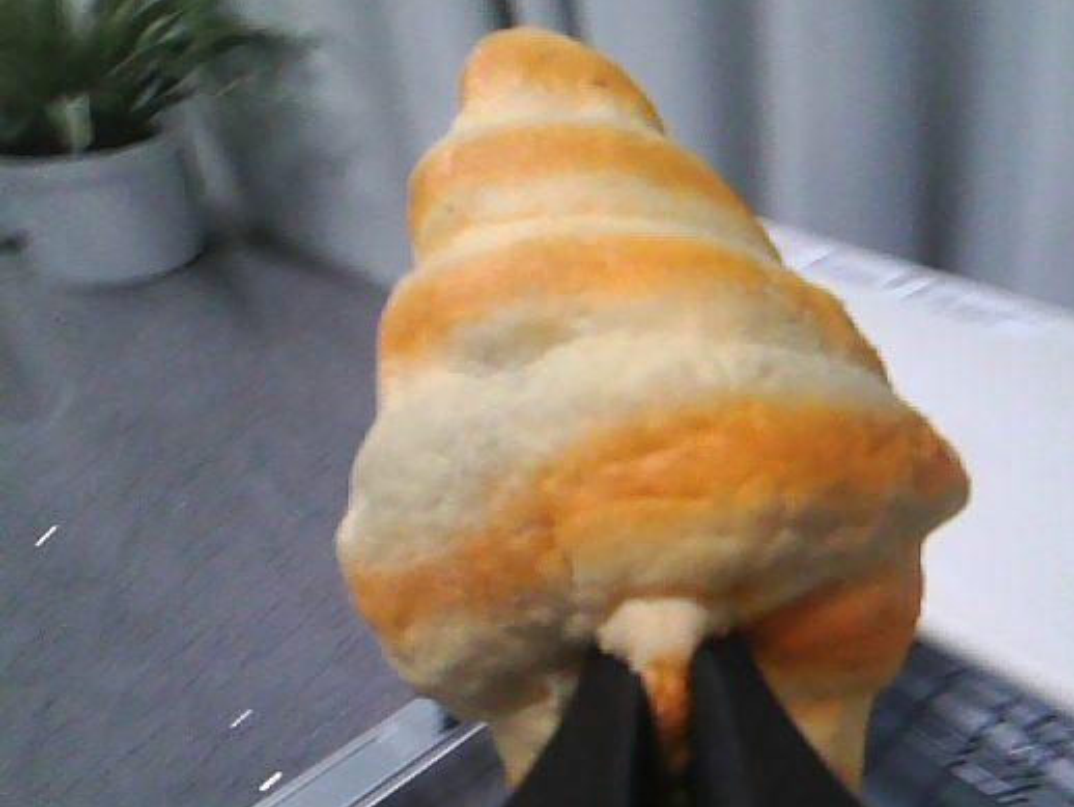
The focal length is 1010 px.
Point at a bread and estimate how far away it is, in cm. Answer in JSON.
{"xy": [623, 420], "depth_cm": 11.3}
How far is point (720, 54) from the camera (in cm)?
57.2
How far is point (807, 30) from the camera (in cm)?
53.4
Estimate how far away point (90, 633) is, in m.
0.552
